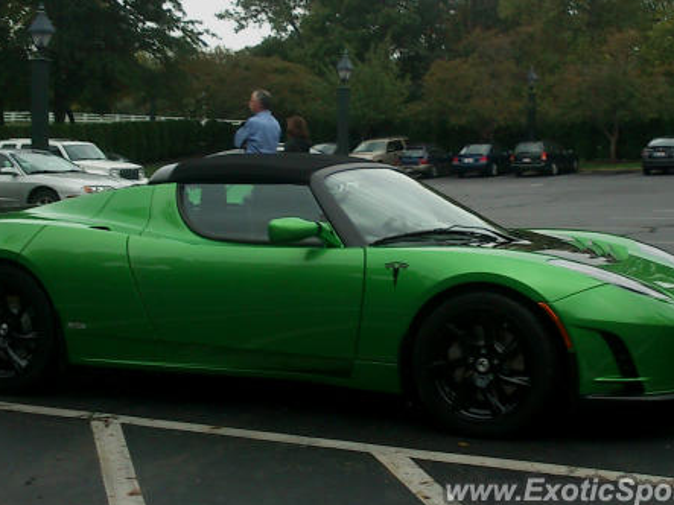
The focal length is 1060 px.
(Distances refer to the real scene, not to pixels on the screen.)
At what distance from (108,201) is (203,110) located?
179 ft

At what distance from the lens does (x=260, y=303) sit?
208 inches

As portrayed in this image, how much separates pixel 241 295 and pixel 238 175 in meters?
0.73

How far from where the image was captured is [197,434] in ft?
16.7

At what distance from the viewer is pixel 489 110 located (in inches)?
2013

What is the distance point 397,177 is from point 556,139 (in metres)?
49.2

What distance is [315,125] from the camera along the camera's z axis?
193 feet

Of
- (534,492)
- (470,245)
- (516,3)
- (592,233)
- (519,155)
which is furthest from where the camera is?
(516,3)

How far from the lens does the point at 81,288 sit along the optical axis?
5.70 m

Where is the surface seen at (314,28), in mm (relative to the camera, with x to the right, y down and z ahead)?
(-1469, -14432, 67970)

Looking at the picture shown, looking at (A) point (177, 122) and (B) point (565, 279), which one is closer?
(B) point (565, 279)

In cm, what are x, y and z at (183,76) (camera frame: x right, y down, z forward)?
(-728, -833, 5002)

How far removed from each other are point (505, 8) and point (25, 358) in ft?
207

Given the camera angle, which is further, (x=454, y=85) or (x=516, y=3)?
(x=516, y=3)

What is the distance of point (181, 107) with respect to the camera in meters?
58.2

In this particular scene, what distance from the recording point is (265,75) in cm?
5786

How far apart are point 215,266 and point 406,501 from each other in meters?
1.82

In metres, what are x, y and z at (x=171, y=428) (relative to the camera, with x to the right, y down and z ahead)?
(-0.81, 0.86, 5.20)

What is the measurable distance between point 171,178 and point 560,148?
4101 cm

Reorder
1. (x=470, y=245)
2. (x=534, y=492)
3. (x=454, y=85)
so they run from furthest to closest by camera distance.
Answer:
(x=454, y=85) → (x=470, y=245) → (x=534, y=492)

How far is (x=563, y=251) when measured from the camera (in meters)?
5.40

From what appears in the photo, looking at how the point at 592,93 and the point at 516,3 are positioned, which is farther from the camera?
the point at 516,3

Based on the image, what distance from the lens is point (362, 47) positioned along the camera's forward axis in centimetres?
6758
